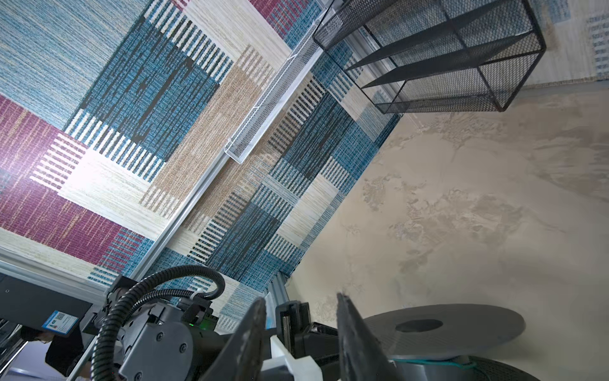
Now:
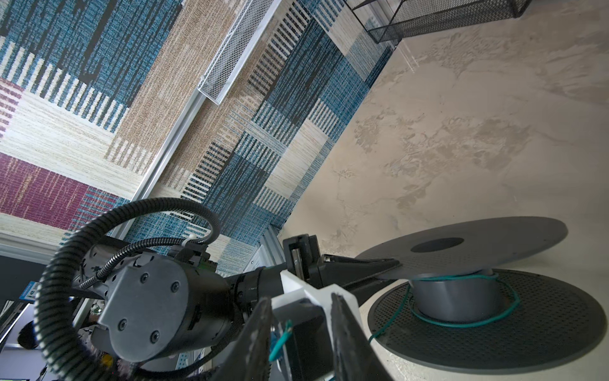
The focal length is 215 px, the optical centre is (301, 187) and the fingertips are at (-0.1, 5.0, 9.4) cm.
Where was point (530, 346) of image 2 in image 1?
out of view
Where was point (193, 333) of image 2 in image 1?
out of view
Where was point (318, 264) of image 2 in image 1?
[303, 334]
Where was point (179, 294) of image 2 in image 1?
[185, 355]
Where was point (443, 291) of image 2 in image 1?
[423, 374]
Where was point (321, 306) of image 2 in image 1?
[293, 375]
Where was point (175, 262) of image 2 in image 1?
[185, 325]
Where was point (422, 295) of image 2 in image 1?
[403, 376]
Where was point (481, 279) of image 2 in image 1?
[455, 367]
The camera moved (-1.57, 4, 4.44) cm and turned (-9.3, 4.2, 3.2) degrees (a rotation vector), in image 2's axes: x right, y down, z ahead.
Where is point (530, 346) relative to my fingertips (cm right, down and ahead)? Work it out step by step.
Same point in image 1: out of view, so can't triangulate
Estimated depth ≈ 14.6 cm
Right of the camera ≈ 15.7 cm
Down from the camera ≈ 10.1 cm
Offset = (right, down, depth) − fingertips = (15.7, 10.1, 14.6) − (-0.1, 5.0, 9.4) = (15.8, 5.1, 5.2) cm
Would the fingertips close on that exact spot? no
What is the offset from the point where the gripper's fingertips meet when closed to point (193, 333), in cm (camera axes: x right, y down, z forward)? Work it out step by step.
Same point in image 1: out of view, so can't triangulate
Estimated depth ≈ 15.1 cm
Right of the camera ≈ -7.6 cm
Down from the camera ≈ 9.6 cm
Offset = (right, down, depth) − fingertips = (-7.6, 9.6, 15.1) − (-0.1, 5.0, 9.4) = (-7.5, 4.6, 5.7) cm
Would the fingertips close on that exact spot? no
